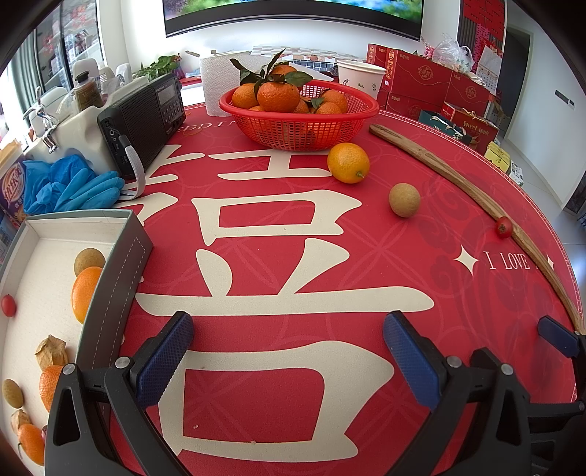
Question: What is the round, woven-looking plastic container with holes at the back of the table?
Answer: It is a basket holding oranges with some green leaves.

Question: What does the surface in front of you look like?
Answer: It is a table with a red covering printed with large cream-coloured characters.

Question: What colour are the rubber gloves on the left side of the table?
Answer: Bright blue

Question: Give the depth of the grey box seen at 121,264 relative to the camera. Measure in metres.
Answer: About 0.104 meters from the camera.

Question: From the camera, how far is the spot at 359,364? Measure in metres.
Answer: Its depth is about 0.098 meters.

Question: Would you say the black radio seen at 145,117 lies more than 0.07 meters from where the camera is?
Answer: Yes

